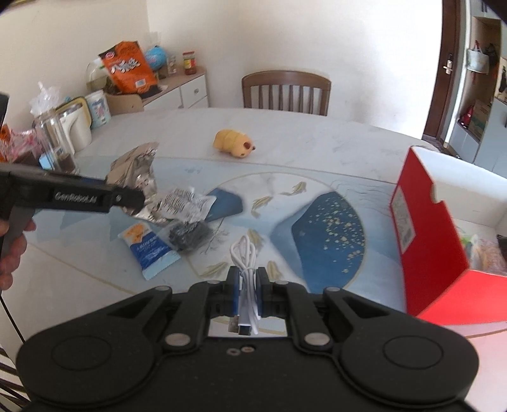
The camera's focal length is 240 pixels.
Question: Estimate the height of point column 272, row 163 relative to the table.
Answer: Point column 272, row 163 is 0 millimeters above the table.

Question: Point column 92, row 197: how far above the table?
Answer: Point column 92, row 197 is 145 millimeters above the table.

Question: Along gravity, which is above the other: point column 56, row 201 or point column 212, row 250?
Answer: The one that's higher is point column 56, row 201.

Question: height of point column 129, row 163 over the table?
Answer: Relative to the table, the height of point column 129, row 163 is 126 millimeters.

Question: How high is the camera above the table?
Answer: The camera is 230 millimeters above the table.

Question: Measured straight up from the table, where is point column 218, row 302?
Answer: Relative to the table, the height of point column 218, row 302 is 137 millimeters.

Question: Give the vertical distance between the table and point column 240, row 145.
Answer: Measured up from the table, point column 240, row 145 is at 31 millimeters.

